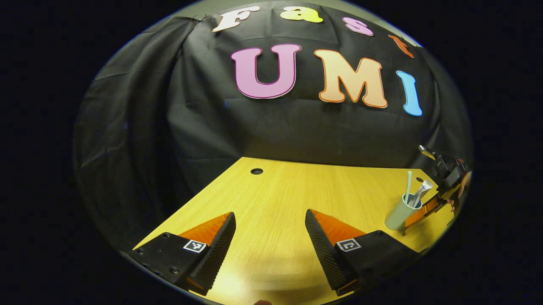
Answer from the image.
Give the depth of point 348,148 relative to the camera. Roughly 545 millimetres.
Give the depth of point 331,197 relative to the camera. Roughly 356 millimetres.
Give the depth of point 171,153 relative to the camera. Roughly 640 millimetres.
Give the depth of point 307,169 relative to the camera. Roughly 548 millimetres.
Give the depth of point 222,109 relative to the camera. Roughly 577 millimetres.
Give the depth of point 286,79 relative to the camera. Roughly 477 millimetres.
